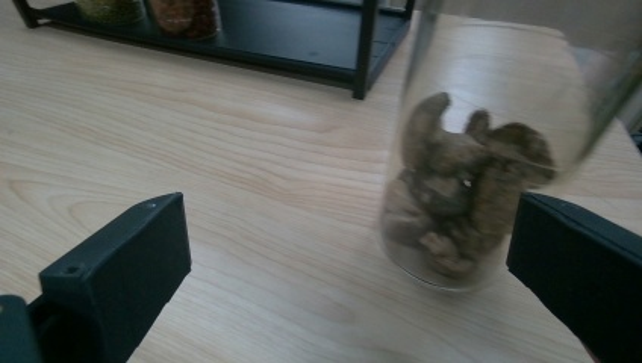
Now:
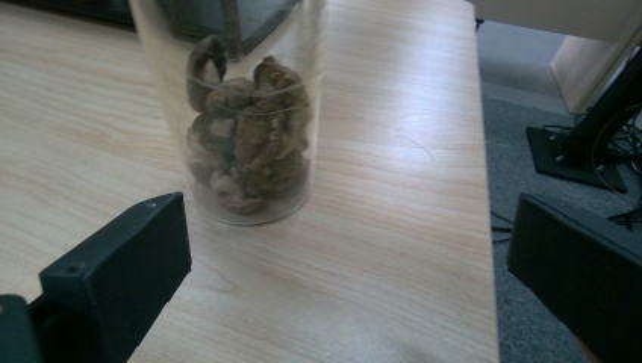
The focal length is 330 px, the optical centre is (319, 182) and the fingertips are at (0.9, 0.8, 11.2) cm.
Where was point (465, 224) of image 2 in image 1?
out of view
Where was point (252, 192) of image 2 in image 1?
[475, 258]
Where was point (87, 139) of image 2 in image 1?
[251, 186]
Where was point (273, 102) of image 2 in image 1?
[530, 167]
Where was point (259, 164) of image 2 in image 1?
[508, 231]
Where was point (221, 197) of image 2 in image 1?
[439, 258]
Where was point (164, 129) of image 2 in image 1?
[324, 175]
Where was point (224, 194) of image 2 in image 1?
[441, 256]
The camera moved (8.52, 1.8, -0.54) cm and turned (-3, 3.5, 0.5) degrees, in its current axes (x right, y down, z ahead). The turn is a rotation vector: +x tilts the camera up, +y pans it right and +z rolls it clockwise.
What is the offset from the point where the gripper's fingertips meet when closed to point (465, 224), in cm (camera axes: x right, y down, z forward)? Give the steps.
In image 1: out of view, so can't triangulate
Depth ≈ 16.3 cm
Right of the camera = (x - centre x) * depth / focal length = (465 - 319) * 16.3 / 330 = 7.2 cm
Down from the camera = (y - centre y) * depth / focal length = (224 - 182) * 16.3 / 330 = 2.1 cm
Offset = (right, down, depth) - fingertips = (7.2, 2.1, 16.3) - (0.9, 0.8, 11.2) = (6.3, 1.3, 5.1) cm
Between the fingers? no
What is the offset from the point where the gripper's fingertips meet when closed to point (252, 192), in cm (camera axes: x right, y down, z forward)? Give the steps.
In image 1: (475, 258)
Lens distortion: small
Without the rotation = (475, 258) rotated by (3, -3.5, -0.5) degrees = (450, 237)
Parallax in x = 450 - 252 = 198 px
Pixels from centre = 450 - 319 = 131 px
Depth = (focal length * move right - pixels from centre * move ahead) / parallax = (330 * 8.52 - 131 * (-0.54)) / 198 = (2811.6 - (-70.74)) / 198 = 2882.34 / 198 = 14.6 cm
Right of the camera = (x - centre x) * depth / focal length = (252 - 319) * 14.6 / 330 = -3.0 cm
Down from the camera = (y - centre y) * depth / focal length = (192 - 182) * 14.6 / 330 = 0.4 cm
Offset = (right, down, depth) - fingertips = (-3.0, 0.4, 14.6) - (0.9, 0.8, 11.2) = (-3.9, -0.4, 3.4) cm
Between the fingers? no
